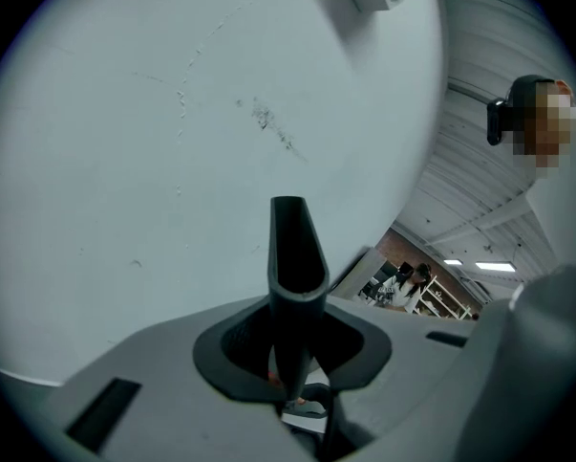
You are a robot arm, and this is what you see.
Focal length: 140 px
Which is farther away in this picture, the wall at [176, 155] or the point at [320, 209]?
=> point at [320, 209]
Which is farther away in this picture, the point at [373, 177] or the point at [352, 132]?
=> point at [373, 177]
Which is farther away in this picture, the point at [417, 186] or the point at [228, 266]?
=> point at [417, 186]
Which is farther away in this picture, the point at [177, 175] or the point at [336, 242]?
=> point at [336, 242]
